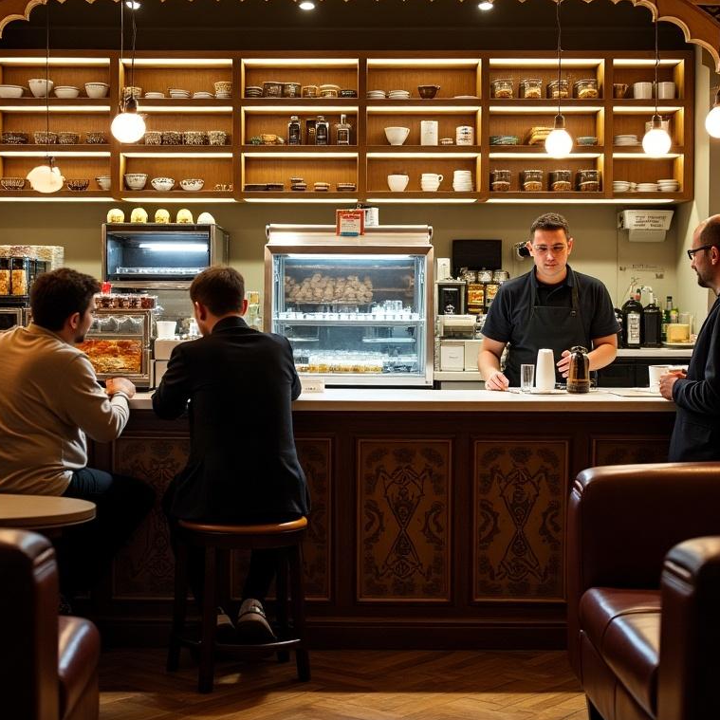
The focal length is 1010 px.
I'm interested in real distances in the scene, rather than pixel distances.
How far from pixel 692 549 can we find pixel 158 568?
256cm

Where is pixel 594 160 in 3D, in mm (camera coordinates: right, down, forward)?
(1775, -1510, 7644)

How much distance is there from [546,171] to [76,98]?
11.4 ft

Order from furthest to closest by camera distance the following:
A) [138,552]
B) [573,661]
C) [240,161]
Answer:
[240,161] > [138,552] > [573,661]

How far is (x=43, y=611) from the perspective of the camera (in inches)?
92.1

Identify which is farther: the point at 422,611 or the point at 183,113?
the point at 183,113

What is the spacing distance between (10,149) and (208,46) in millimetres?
1626

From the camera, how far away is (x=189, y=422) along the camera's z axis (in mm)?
4194

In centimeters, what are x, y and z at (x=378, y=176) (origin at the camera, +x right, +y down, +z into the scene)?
(14, -138, 759)

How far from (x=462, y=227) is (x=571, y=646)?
471cm

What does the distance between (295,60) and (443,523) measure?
14.0 feet

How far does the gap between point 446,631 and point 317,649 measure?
0.55m

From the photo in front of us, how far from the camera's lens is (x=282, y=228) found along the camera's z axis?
244 inches

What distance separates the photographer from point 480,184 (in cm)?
732

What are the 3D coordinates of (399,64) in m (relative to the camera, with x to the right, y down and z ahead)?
(0.29, -2.19, 7.44)

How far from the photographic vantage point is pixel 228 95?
7.35 m

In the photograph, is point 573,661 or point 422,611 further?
point 422,611

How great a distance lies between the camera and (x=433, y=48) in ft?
24.6

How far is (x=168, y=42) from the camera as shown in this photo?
751 centimetres

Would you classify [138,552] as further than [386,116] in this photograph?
No

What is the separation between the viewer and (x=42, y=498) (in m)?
3.10

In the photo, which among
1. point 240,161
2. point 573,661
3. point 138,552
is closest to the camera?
point 573,661

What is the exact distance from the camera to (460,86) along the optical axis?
299 inches
